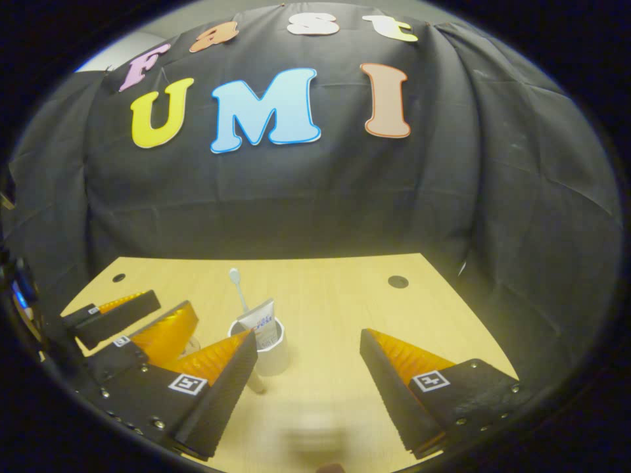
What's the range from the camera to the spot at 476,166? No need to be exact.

52 cm

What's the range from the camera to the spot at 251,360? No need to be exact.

12 cm

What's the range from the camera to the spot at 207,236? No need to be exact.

68 cm

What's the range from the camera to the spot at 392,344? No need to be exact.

11 cm

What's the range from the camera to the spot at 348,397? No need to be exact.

21 cm

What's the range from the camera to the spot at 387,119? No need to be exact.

53 cm

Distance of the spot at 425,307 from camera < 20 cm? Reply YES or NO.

NO

